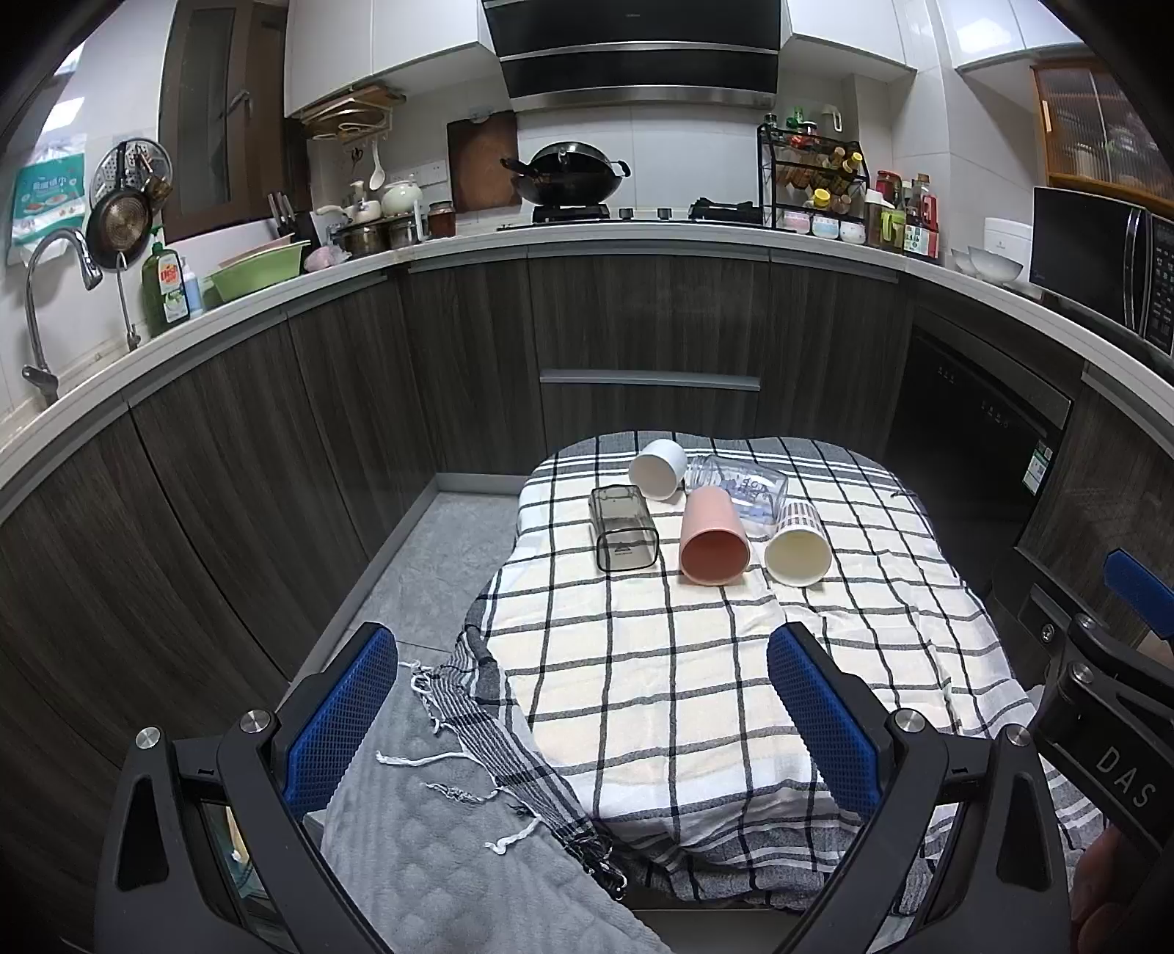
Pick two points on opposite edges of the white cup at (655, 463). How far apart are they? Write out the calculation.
Real size ~ 6.6 cm
Opposite edges: (642, 450), (678, 486)
Size in pixels = sqrt((678 - 642)**2 + (486 - 450)**2) = 51 px
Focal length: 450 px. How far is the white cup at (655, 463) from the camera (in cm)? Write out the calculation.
Distance = focal length * real size / size in pixels = 450 * 6.6 / 51 = 58.2 cm
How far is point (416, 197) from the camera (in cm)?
130.6
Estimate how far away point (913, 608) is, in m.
0.393
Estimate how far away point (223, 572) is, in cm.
61.7
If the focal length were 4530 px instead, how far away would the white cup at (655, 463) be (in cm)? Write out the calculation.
Distance = focal length * real size / size in pixels = 4530 * 6.6 / 51 = 586.2 cm
